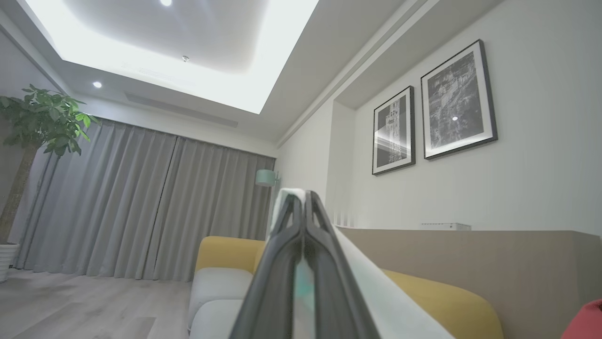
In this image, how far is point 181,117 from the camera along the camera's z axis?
3478 mm

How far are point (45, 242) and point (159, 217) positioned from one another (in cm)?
125.1

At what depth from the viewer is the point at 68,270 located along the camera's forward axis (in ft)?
8.536

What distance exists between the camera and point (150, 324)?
5.503ft

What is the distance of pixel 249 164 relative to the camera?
3.806 metres

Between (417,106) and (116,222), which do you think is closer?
(417,106)

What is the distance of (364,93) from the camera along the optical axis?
6.983ft

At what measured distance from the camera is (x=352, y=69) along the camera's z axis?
203.9 centimetres

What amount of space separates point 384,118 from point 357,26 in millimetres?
751

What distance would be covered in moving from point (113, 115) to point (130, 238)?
1.729 m

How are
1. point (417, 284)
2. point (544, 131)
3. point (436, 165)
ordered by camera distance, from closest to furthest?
point (417, 284)
point (544, 131)
point (436, 165)

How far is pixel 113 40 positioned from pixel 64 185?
6.327 feet

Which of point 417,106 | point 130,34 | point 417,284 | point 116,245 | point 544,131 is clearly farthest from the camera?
point 116,245

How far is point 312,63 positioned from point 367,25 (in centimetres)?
60.7

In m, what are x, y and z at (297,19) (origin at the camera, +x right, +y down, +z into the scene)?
(-0.023, -1.278, 1.803)

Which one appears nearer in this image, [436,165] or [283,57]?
[436,165]

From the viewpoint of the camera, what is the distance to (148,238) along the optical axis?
3032mm

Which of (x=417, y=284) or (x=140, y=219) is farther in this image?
(x=140, y=219)

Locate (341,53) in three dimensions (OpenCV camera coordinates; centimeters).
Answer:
(36.4, -112.5, 203.3)

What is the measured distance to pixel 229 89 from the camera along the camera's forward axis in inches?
108.09

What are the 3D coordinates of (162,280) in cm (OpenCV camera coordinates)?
(-181.3, 133.5, 296.5)

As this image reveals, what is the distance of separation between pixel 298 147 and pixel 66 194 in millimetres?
2990

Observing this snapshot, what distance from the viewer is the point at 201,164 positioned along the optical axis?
137.75 inches
